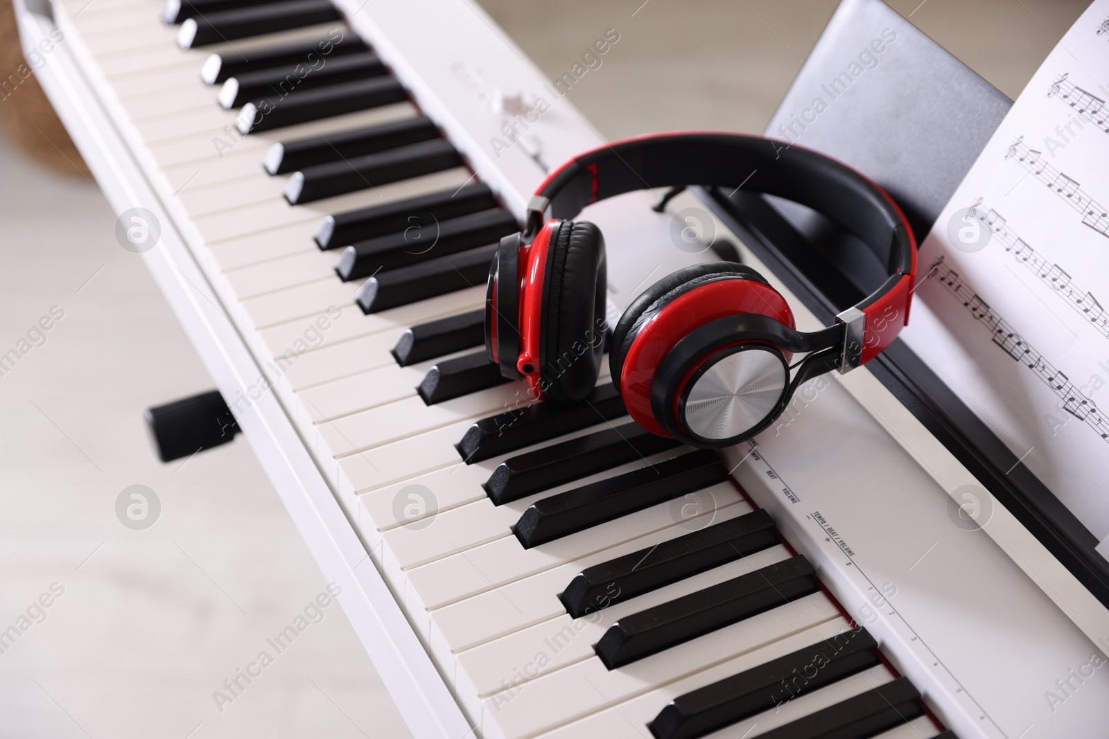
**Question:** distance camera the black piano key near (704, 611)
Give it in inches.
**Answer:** Its depth is about 21.4 in.

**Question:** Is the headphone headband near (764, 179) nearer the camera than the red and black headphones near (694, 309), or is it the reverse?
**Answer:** The red and black headphones is nearer.

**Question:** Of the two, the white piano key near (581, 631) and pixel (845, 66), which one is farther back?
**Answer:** Pixel (845, 66) is further away.

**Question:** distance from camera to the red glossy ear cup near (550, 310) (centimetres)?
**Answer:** Roughly 56.0 cm.

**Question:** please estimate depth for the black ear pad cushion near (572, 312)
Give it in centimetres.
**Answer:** Around 55.8 cm.

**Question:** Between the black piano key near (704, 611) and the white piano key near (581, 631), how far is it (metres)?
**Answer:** I get 0.046 m.

